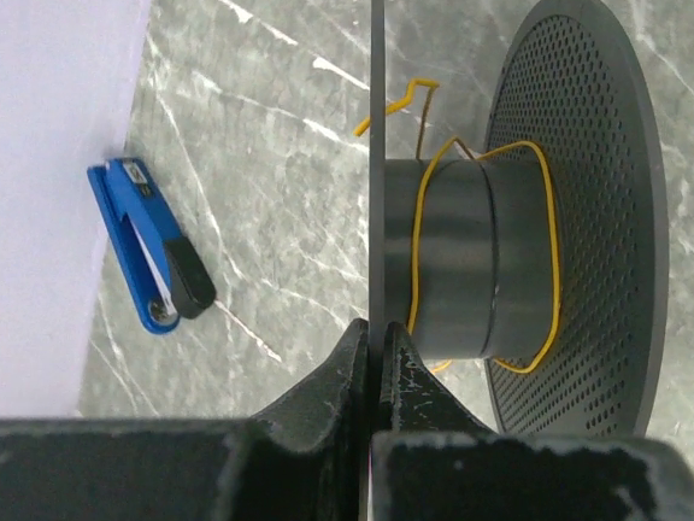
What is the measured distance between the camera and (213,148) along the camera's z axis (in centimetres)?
41.9

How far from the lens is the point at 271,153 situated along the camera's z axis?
38.8 cm

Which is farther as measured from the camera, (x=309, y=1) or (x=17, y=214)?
(x=17, y=214)

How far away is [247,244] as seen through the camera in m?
0.424

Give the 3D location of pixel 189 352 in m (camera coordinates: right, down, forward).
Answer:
(-0.144, 0.086, 0.500)

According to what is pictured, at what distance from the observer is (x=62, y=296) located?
1.796 feet

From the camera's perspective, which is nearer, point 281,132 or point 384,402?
point 384,402

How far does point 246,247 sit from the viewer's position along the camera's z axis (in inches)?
16.74

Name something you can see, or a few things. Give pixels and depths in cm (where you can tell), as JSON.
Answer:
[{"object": "spool", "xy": [475, 261], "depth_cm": 17.5}, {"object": "cable", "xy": [554, 249]}]

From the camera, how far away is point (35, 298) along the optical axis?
527 millimetres

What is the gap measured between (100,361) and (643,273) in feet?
1.934

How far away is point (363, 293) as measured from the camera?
14.59 inches

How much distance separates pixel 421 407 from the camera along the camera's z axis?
8.3 centimetres

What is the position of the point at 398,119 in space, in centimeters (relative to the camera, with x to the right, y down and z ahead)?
(3.3, -8.7, 32.4)

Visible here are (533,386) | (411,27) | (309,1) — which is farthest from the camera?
(309,1)

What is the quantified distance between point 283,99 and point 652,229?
0.294 m

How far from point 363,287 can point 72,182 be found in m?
0.285

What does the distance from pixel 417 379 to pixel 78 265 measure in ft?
1.711
